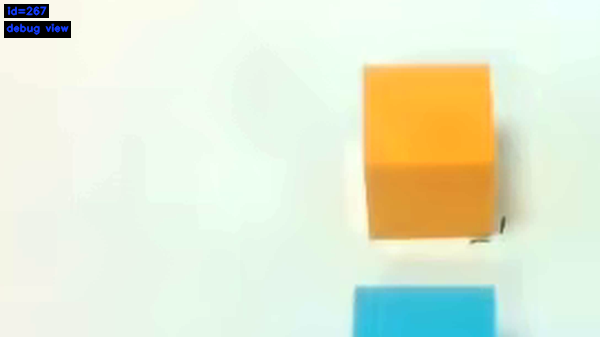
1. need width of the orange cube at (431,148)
Approximately 41 mm.
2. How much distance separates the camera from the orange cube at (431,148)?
Maybe 411 mm.
